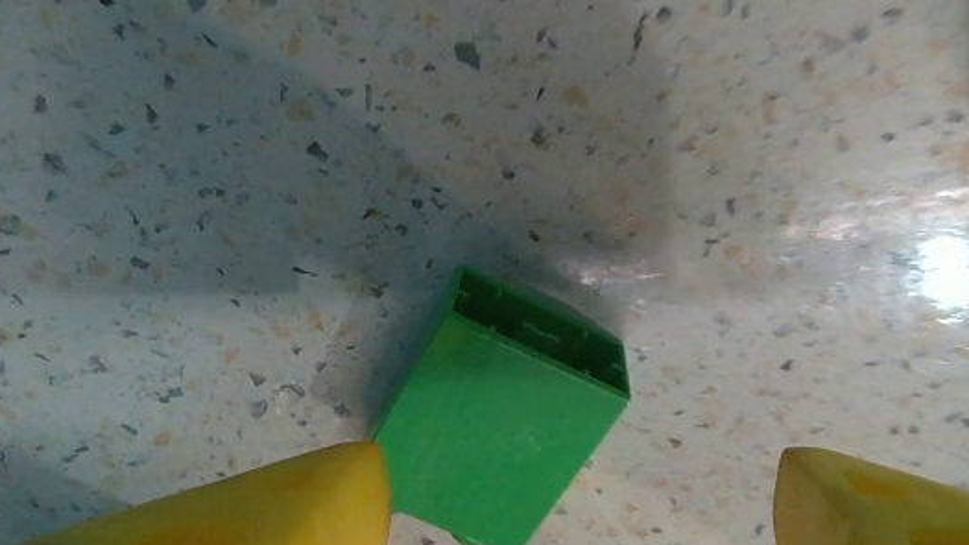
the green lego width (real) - 3.1 cm
